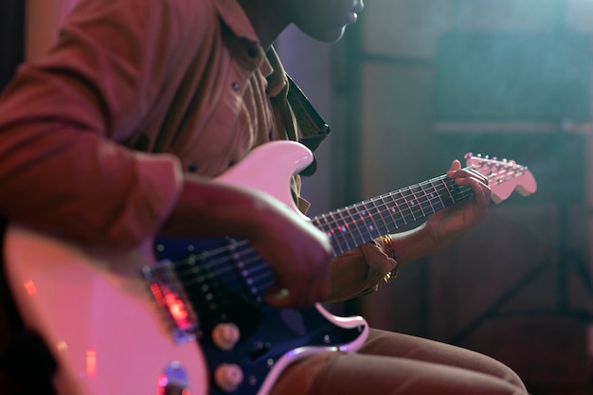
As far as I can tell, the spot at pixel (87,339) is 0.849 metres from the camera.
The guitar bridge at (171,301) lies at roughly 0.902 metres from the camera.
The camera's distance to the guitar headstock at (503,176) is greater than its distance to the guitar neck at (387,211) by 0.257 metres.
The distance from the guitar string at (252,256) to the fret at (356,224) is 0.194 metres.
The guitar string at (252,256) appears at a camera distance of 0.972 metres.
From where the picture was taken, the fret at (356,224) is about 1.115 metres away.
